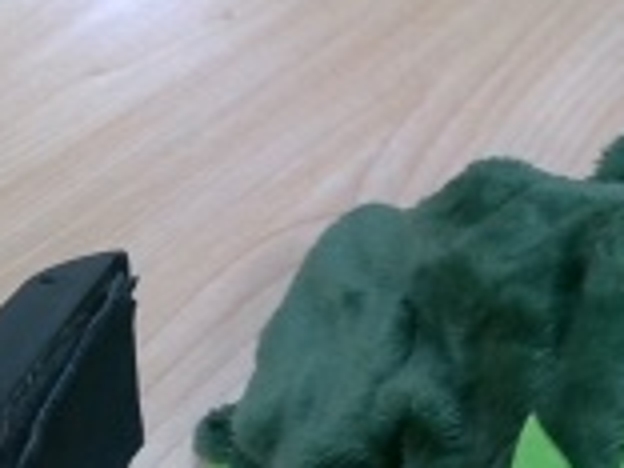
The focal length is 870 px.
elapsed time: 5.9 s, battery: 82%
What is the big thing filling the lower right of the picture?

Something soft, fuzzy and dark green

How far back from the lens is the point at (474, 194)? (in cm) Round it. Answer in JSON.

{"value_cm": 19}

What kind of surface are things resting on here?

A light wood-grain surface

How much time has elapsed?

5.9 s

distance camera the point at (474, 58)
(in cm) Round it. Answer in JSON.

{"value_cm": 33}

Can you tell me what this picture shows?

A fuzzy dark green plush-like item with a bright green pointed piece lies on a pale wood-grain surface, with a black gripper finger at the left edge.

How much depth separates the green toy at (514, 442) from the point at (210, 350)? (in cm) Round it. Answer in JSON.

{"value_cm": 12}

